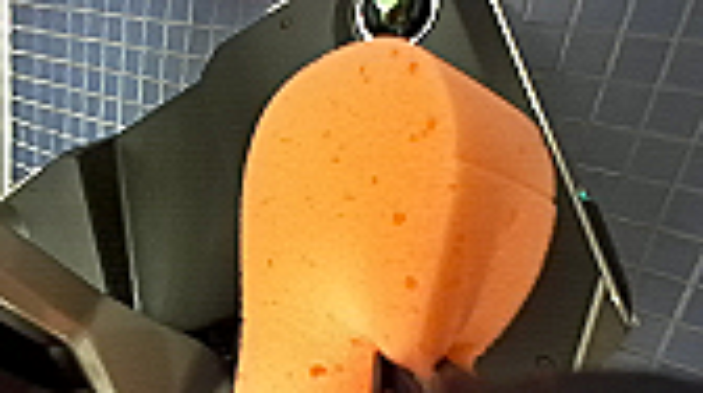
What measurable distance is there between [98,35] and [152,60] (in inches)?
6.00

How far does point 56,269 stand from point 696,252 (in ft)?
2.021

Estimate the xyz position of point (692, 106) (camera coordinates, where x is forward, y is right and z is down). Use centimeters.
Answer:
(40.2, 39.0, -10.4)

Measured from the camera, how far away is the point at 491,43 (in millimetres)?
219

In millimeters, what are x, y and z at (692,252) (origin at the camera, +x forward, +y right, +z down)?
(424, 411, 62)

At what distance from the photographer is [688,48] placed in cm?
39.4

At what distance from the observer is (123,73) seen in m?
0.702

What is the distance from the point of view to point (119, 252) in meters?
0.396

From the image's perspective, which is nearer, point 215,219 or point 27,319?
point 27,319

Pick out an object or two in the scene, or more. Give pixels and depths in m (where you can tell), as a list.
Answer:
- floor [646, 156]: 0.424 m
- sponge [387, 211]

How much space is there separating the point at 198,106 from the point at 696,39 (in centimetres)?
53.6

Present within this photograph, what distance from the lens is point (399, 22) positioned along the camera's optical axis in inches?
9.03

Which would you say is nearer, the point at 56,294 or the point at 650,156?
the point at 56,294

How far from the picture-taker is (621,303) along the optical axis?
201mm

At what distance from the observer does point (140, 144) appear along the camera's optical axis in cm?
41.4

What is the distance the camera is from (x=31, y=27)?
781 millimetres

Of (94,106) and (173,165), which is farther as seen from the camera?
(94,106)

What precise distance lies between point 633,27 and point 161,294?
0.597 m
